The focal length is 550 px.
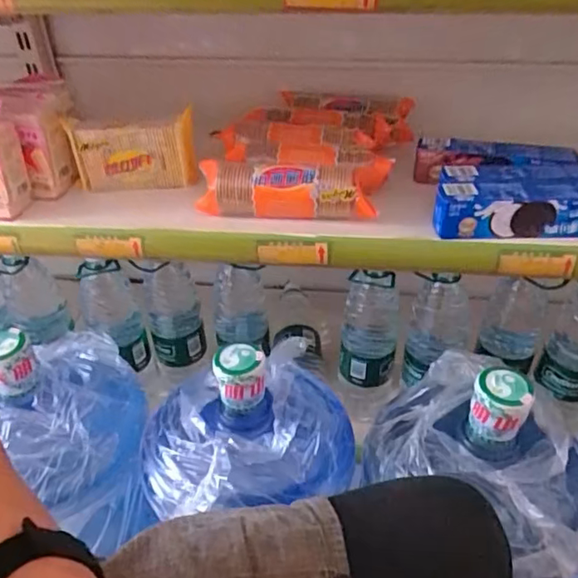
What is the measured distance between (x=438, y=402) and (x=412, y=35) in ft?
1.620

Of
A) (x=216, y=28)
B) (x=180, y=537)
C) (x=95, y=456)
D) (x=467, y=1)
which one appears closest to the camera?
(x=180, y=537)

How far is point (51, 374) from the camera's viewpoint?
68.6cm

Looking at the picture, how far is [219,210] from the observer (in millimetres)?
729

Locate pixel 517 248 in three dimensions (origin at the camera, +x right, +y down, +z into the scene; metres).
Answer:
(0.286, -0.050, 0.686)

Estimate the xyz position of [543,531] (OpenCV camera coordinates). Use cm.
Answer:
(25.9, 24.7, 55.9)

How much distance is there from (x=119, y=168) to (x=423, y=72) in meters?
0.509

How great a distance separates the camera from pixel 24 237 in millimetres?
731

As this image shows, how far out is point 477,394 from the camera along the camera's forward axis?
57.6cm

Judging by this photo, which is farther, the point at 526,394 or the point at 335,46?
the point at 335,46

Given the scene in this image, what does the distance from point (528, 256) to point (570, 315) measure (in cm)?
16.8

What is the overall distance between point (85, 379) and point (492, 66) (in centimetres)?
75.6

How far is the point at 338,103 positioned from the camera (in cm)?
85.0

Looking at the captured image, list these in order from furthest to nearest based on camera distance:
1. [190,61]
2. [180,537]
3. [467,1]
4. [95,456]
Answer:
[190,61] > [95,456] > [467,1] > [180,537]

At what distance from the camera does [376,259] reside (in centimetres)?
71.1

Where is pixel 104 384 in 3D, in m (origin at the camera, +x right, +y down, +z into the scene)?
(-0.244, 0.126, 0.725)

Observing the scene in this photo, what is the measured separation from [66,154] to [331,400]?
1.606ft

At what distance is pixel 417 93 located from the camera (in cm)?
96.5

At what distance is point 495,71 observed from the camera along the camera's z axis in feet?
2.838

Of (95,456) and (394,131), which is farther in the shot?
(394,131)

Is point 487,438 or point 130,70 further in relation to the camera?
point 130,70

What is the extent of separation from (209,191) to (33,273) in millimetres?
321

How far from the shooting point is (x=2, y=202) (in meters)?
0.718
